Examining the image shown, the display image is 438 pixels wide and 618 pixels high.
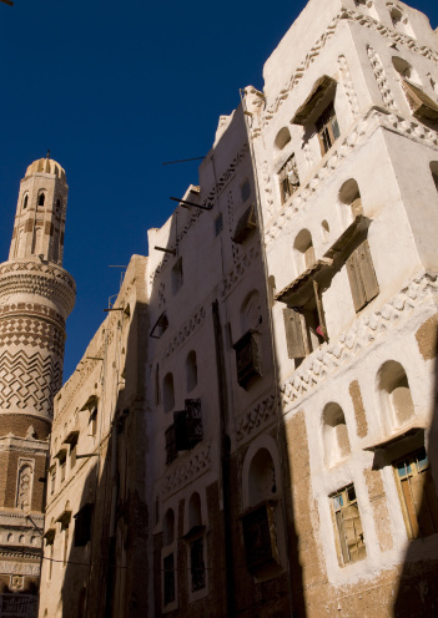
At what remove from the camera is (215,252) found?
1758 cm

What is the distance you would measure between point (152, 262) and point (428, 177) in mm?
11045

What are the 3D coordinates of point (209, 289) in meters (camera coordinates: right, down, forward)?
(-0.25, -0.47, 17.24)

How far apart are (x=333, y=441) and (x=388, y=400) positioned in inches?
56.6

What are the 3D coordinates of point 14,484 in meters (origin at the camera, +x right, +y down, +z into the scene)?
(-8.35, 7.16, 28.43)

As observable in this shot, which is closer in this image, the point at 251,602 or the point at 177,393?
the point at 251,602

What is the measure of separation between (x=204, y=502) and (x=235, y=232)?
6174 mm

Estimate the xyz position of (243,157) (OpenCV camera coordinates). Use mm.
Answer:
(610, -3742, 17475)

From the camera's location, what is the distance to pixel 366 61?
13881 mm

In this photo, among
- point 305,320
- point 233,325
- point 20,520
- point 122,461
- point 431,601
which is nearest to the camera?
point 431,601

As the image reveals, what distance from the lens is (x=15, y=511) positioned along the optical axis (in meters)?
28.2

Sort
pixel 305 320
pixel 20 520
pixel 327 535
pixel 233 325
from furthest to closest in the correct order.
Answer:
pixel 20 520 → pixel 233 325 → pixel 305 320 → pixel 327 535

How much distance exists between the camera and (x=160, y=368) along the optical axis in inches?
742

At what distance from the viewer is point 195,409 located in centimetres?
1592

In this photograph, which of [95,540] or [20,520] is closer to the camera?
[95,540]

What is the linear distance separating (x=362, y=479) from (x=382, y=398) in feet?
4.04

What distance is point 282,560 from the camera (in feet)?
39.0

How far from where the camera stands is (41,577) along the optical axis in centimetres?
2474

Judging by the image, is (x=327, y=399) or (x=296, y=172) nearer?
(x=327, y=399)

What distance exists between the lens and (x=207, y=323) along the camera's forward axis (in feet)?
54.9

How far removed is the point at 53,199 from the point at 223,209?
21541mm

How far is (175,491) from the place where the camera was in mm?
16126

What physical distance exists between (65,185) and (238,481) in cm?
2856
